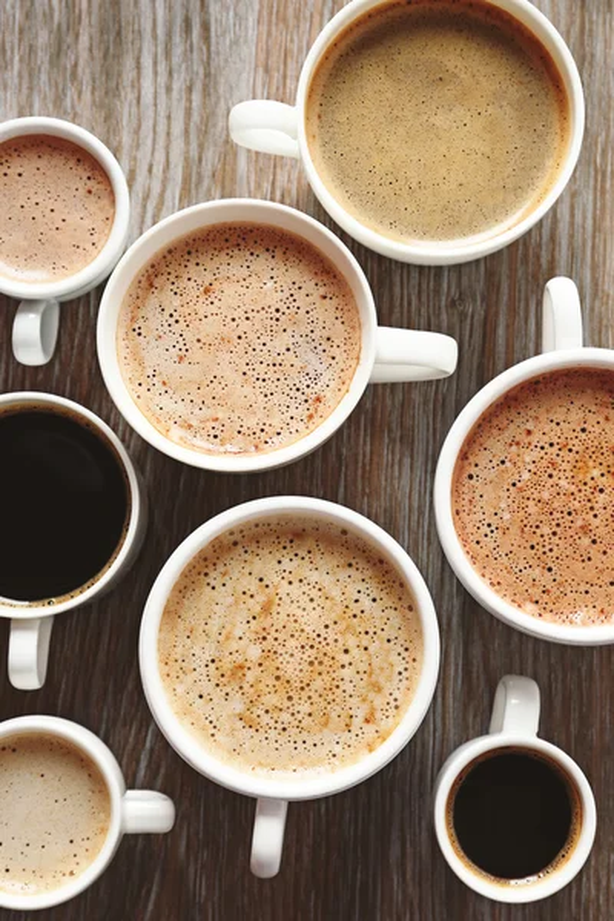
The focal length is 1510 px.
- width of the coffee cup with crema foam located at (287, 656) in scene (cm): 9.7
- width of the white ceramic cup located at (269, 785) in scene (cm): 9.4
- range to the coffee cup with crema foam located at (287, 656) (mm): 497
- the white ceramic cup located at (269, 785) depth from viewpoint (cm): 48.5
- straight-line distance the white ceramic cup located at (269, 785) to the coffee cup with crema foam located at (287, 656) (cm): 4.2
